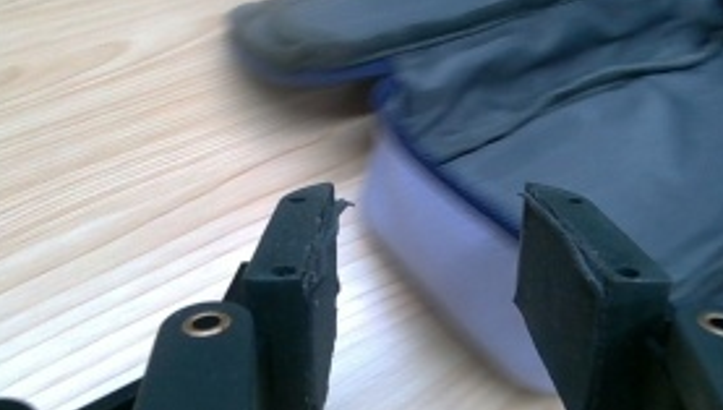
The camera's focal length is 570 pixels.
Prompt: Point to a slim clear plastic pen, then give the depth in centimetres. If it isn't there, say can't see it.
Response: can't see it

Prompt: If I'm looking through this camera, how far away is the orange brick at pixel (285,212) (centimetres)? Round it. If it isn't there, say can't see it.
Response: can't see it

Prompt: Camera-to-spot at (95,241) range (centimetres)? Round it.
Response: 18 centimeters

